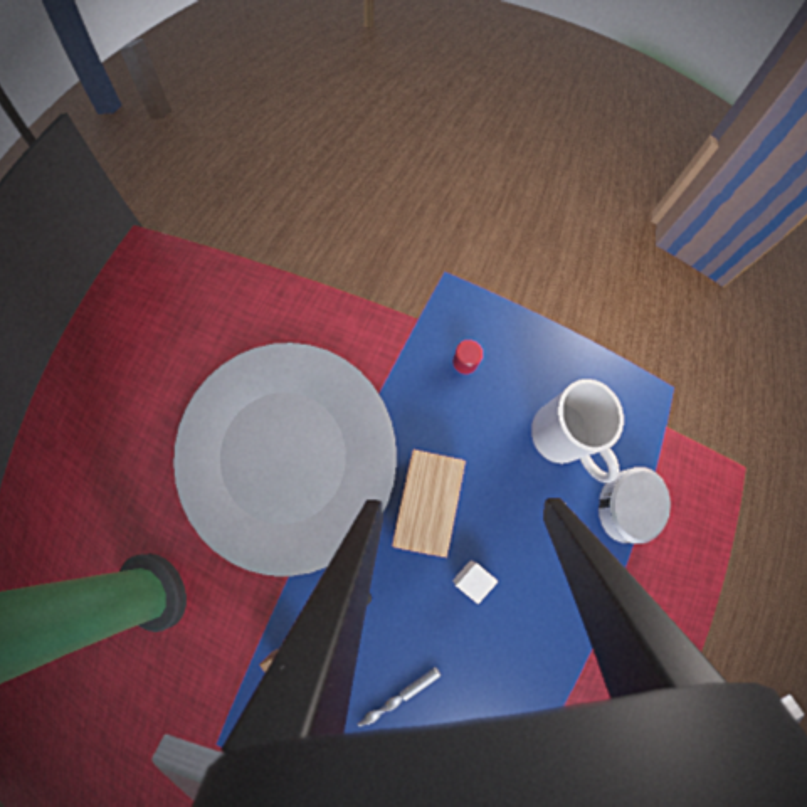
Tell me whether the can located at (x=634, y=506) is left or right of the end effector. Right.
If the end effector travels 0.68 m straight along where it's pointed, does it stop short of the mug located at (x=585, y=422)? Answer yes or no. No.
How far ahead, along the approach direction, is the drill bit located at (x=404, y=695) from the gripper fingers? 13.3 cm.
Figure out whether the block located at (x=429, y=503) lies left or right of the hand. Left.
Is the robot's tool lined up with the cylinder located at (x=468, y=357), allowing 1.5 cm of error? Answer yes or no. No.
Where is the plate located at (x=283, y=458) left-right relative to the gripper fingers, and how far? Left 16.9 cm.
